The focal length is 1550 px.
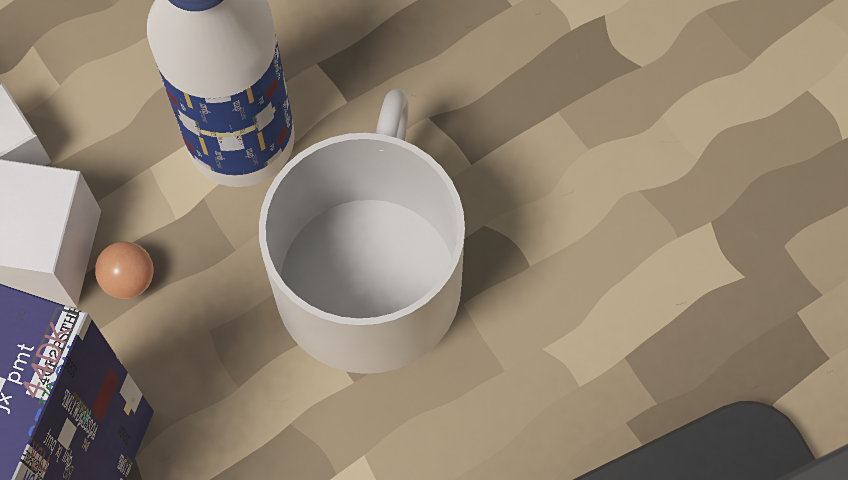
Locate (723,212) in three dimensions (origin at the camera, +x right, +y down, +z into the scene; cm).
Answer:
(14.8, -1.4, 76.3)

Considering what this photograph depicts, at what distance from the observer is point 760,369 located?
734 mm

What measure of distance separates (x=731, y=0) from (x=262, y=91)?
0.871ft

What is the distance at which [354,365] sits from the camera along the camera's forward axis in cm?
72.3

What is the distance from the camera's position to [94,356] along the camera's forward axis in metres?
0.61

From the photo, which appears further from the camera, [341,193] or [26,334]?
[341,193]

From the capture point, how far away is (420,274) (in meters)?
0.75

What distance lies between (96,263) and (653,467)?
10.93 inches

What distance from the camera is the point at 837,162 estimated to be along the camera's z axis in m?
0.77

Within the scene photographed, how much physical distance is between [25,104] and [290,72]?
0.14 meters

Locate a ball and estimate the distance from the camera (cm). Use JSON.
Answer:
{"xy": [124, 270], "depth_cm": 72.5}

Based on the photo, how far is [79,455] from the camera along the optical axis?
63.3 cm

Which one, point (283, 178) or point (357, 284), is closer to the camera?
point (283, 178)

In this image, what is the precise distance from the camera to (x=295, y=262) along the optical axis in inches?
29.52

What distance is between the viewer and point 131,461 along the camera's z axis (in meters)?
0.72

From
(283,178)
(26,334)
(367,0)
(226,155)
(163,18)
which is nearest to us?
(26,334)

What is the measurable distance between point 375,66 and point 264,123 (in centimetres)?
9.7

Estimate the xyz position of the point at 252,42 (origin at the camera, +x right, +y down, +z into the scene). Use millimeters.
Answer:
(-73, -84, 656)
